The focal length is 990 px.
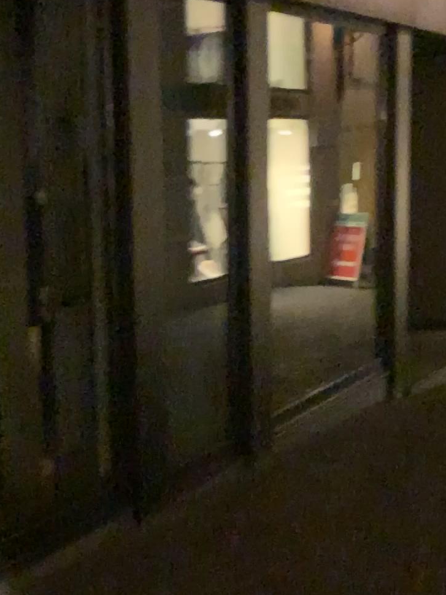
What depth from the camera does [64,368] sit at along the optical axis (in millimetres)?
4620

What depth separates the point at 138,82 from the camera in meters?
4.24

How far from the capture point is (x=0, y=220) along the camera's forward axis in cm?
463

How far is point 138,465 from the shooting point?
178 inches

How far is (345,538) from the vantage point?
4.38 metres

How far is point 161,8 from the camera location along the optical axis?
437 cm

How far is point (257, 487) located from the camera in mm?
4999

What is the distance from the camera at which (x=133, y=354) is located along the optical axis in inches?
174

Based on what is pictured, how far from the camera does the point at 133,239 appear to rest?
4.34m
